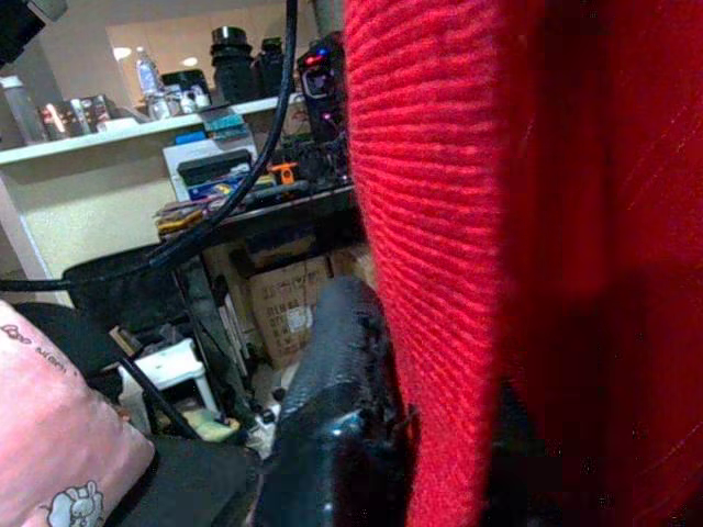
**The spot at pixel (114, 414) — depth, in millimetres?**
It's 779 millimetres away.

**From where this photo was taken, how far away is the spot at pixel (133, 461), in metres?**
Its depth is about 0.770 metres.

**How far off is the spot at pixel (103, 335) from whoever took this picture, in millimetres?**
892 millimetres.

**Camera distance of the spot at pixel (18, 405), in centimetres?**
Close to 64.2 centimetres.

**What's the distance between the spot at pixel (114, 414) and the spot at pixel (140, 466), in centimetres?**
About 10.6 centimetres apart.

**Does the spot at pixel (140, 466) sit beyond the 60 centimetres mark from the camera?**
Yes.

